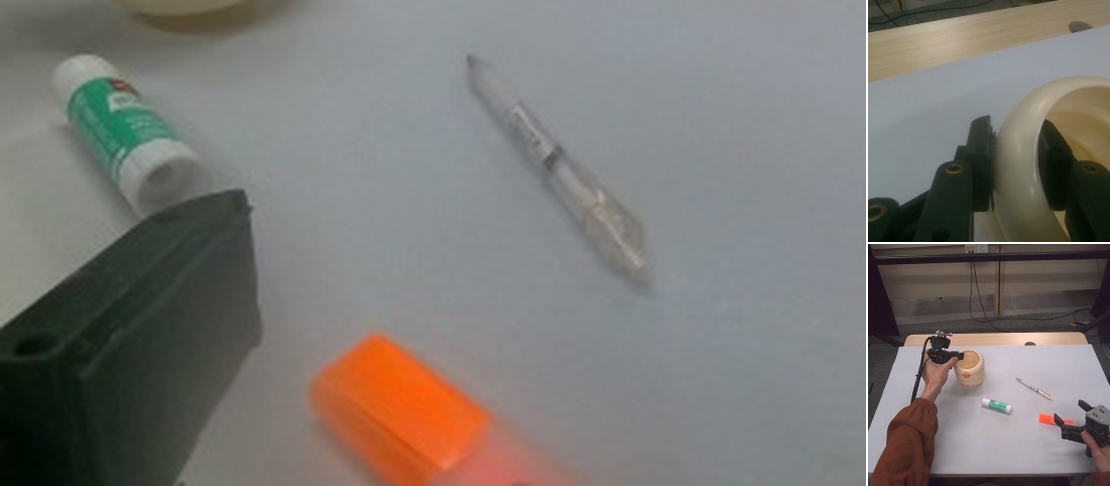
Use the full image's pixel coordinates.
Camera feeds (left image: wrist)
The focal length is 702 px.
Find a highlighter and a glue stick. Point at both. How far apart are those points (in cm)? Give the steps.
Highlighter: pixel (462, 461), depth ≈ 14.2 cm
Glue stick: pixel (127, 134), depth ≈ 22.6 cm
Difference in the image plane ≈ 13.5 cm
Depth difference = 22.6 - 14.2 = 8.4 cm
Total distance = sqrt(difference in the image plane^2 + depth difference^2) = sqrt(13.5^2 + 8.4^2) = 15.9 cm
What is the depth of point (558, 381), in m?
0.177
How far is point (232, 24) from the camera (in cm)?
35.4
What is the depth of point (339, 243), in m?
0.219
